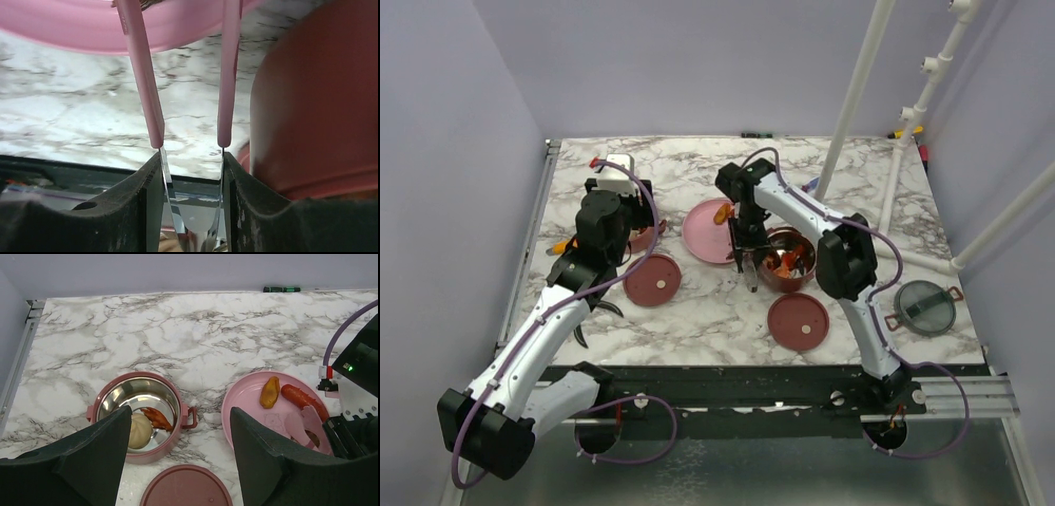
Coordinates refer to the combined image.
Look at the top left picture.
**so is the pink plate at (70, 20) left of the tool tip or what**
yes

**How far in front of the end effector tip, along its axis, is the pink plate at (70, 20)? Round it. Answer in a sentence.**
The fingertips would draw level with the pink plate at (70, 20) after a forward move of 4 cm.

